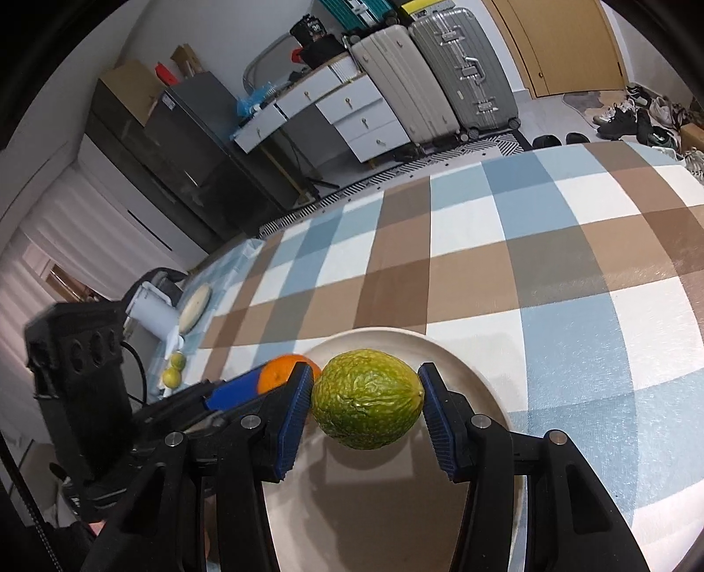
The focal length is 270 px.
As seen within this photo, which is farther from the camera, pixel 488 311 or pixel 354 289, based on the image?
pixel 354 289

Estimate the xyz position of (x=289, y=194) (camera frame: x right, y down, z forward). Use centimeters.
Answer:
(-64.9, -95.4, 214.7)

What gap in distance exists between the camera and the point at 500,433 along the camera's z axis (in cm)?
6.6

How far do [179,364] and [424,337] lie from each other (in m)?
0.742

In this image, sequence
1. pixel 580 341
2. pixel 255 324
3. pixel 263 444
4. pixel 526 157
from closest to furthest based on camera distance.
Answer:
pixel 263 444 → pixel 580 341 → pixel 526 157 → pixel 255 324

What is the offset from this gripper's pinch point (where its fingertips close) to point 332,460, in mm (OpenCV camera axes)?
(-23, 69, 31)

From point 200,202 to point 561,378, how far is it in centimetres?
295.0

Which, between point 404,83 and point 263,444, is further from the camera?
point 404,83

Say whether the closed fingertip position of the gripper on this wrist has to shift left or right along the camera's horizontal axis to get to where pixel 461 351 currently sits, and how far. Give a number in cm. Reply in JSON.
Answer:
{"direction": "right", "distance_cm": 6.1}

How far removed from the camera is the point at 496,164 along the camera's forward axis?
253mm

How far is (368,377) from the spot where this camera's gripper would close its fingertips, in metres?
0.034

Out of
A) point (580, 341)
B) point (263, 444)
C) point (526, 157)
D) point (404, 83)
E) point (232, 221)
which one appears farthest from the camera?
point (232, 221)

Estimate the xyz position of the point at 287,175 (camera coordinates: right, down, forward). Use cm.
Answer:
(-66.0, -109.4, 205.2)

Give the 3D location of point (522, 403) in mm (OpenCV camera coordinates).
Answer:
(87, 55, 124)

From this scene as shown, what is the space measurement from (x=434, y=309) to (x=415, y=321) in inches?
0.67

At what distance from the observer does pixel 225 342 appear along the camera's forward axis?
0.353 m

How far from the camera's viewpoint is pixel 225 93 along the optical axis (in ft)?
5.293

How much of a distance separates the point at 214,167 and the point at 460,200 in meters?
2.312

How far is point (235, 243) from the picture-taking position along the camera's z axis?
2508 mm

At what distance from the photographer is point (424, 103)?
1.281m

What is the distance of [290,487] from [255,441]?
0.136m

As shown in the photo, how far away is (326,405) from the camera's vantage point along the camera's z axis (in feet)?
0.313

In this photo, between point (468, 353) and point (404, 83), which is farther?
point (404, 83)

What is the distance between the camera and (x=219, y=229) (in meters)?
2.553

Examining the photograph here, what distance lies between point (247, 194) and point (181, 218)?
1198 millimetres

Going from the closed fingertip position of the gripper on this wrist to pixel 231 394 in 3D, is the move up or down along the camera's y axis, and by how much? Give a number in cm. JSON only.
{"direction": "down", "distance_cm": 2.6}

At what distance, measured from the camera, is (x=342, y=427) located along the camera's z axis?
0.093 m
